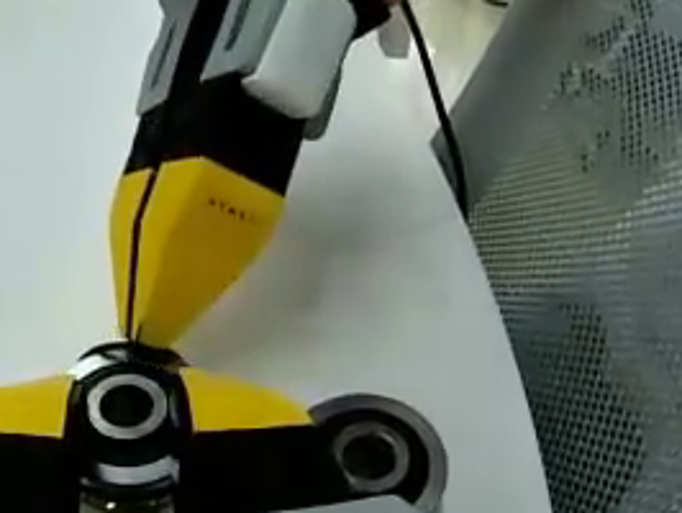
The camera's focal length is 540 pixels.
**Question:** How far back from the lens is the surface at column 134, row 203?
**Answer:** 138 mm

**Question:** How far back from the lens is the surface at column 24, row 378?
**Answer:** 137 mm

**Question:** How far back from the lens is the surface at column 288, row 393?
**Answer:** 156 mm

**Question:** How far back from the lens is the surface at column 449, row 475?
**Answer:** 144 mm

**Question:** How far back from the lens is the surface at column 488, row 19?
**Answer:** 3794 mm

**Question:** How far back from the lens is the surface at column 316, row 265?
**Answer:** 203 mm

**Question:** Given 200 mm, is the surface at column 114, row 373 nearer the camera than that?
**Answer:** yes

